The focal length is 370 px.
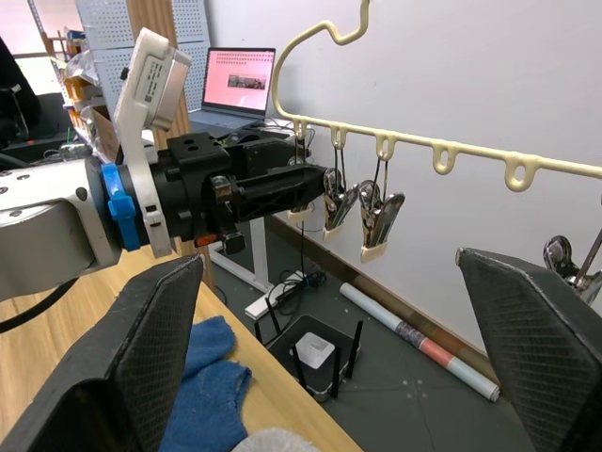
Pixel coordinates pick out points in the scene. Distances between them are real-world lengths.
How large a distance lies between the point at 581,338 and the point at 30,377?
18.70 inches

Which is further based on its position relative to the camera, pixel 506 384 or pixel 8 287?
pixel 8 287

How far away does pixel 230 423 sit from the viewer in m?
0.324

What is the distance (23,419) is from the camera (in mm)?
54

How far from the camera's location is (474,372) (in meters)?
1.038

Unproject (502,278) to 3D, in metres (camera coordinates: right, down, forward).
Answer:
(0.046, 0.012, 0.085)

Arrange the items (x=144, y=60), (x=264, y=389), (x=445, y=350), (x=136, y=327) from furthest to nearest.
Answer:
(x=445, y=350)
(x=264, y=389)
(x=144, y=60)
(x=136, y=327)

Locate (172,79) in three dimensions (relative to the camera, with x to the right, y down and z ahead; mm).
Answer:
(-65, -73, 184)

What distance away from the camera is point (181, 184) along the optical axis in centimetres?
19.8

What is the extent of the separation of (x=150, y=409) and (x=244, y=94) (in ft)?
3.941

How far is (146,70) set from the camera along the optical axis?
0.171m

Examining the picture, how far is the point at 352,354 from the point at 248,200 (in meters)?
0.915

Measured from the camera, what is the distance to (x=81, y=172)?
18.9 centimetres

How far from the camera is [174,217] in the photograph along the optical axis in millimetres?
200

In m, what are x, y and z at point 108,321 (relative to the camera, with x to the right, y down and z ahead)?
(-0.035, 0.018, 0.067)

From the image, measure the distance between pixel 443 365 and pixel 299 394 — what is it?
2.859 ft

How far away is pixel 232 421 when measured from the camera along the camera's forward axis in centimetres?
32.5

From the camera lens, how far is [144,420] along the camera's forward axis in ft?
0.214

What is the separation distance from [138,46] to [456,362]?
114.9cm

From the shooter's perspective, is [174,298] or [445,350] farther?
[445,350]

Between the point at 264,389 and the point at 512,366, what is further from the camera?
the point at 264,389

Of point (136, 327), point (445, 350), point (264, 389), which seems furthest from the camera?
point (445, 350)
